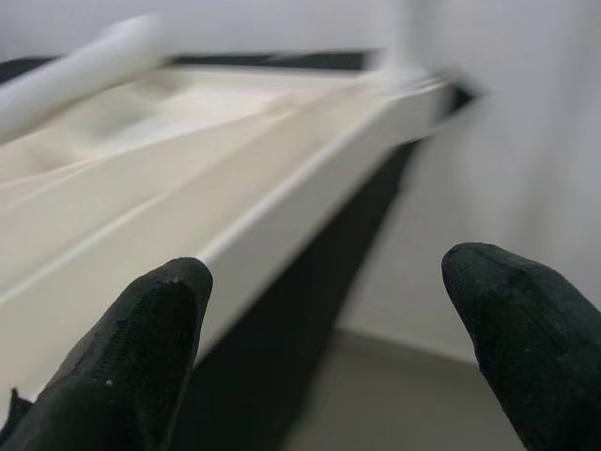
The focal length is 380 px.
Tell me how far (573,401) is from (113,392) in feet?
0.234

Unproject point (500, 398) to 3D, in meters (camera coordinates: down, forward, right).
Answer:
(0.035, 0.078, 0.040)

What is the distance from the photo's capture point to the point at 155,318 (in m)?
0.073

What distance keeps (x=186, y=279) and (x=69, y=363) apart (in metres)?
0.029

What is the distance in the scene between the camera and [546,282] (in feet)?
0.240

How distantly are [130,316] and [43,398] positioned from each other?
1.7 cm

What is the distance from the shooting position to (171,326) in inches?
3.01

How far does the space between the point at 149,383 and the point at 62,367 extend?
15 millimetres

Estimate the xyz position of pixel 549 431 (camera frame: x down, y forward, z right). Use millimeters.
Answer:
(35, 64, 42)

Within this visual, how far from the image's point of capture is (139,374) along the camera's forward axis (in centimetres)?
6.3

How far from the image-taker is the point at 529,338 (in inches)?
2.73

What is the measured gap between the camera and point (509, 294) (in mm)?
76

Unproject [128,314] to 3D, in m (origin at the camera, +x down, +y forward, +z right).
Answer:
(0.017, 0.071, -0.032)

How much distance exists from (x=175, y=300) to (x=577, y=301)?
0.254ft

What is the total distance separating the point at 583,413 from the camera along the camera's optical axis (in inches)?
2.30

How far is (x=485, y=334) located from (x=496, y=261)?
16 mm

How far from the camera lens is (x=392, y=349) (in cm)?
80.8

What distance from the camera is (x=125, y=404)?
2.33 inches
